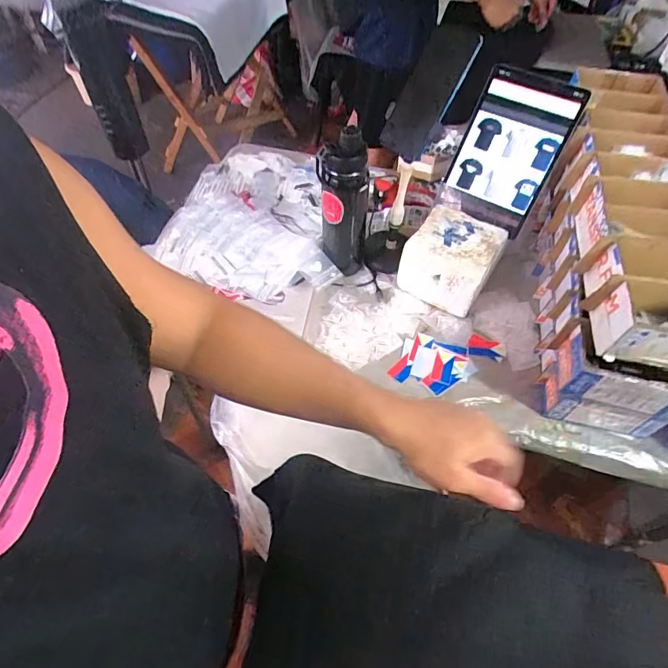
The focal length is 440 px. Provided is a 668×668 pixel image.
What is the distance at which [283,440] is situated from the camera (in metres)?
0.827

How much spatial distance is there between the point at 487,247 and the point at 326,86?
2.157 meters

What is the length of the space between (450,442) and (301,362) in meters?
0.154

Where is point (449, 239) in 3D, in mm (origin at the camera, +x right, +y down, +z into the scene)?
(203, -165, 774)

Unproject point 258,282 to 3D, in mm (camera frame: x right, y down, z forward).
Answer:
(-144, -99, 846)

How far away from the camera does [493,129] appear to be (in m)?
0.801

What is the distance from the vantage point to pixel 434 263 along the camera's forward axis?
2.481 ft

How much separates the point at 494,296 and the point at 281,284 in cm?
41.9

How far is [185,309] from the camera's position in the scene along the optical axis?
386mm

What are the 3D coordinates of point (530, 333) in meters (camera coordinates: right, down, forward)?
(0.348, -0.001, 0.785)

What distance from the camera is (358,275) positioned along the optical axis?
864 millimetres

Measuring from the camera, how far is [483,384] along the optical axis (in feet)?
2.364

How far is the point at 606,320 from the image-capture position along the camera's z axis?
0.575 m

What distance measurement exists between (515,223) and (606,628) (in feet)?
2.027

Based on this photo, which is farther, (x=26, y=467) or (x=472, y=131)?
(x=472, y=131)

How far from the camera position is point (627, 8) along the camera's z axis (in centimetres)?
188.8

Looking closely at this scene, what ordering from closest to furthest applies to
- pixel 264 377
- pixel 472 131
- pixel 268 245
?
1. pixel 264 377
2. pixel 472 131
3. pixel 268 245

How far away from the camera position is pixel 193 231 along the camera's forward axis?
0.920m

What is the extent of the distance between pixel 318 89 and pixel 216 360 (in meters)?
2.639

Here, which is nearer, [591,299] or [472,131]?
[591,299]

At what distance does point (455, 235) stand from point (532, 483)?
2.927ft

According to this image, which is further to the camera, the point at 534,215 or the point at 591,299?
the point at 534,215

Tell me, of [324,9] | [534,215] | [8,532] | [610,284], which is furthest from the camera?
[324,9]
